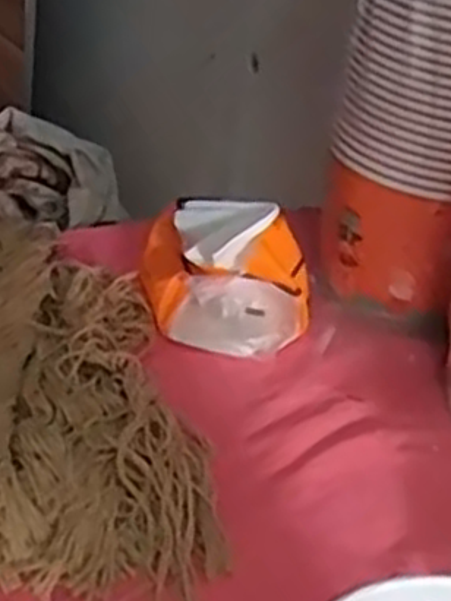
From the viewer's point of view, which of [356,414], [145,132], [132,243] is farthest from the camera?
[145,132]

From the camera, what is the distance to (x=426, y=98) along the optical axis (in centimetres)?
69.1

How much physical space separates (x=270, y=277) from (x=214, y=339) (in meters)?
0.064

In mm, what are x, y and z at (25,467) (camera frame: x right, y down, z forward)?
(-115, 95, 578)

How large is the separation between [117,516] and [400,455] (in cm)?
20.3

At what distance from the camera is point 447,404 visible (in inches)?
29.22

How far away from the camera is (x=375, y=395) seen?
2.409ft

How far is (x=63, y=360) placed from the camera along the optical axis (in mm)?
636

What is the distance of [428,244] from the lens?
76.2cm

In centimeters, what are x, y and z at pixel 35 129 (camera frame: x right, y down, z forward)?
(-27.3, -24.6, 138.9)

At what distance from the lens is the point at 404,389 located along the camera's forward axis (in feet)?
2.449

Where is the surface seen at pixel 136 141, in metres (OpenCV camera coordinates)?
(-0.161, -0.290, 1.766)

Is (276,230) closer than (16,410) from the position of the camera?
No

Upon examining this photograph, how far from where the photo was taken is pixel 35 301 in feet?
2.279

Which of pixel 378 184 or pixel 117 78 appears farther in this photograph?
pixel 117 78

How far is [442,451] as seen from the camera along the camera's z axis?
692mm

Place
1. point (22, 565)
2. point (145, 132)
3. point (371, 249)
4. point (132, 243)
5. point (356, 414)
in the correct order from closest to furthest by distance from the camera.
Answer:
point (22, 565)
point (356, 414)
point (371, 249)
point (132, 243)
point (145, 132)

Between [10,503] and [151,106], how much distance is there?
4.186 ft

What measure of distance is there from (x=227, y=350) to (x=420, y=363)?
0.486 feet

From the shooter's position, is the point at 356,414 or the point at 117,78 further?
the point at 117,78

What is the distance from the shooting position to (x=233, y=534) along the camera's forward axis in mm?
614

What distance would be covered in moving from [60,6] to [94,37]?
3.23 inches

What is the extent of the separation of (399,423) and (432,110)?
222 mm
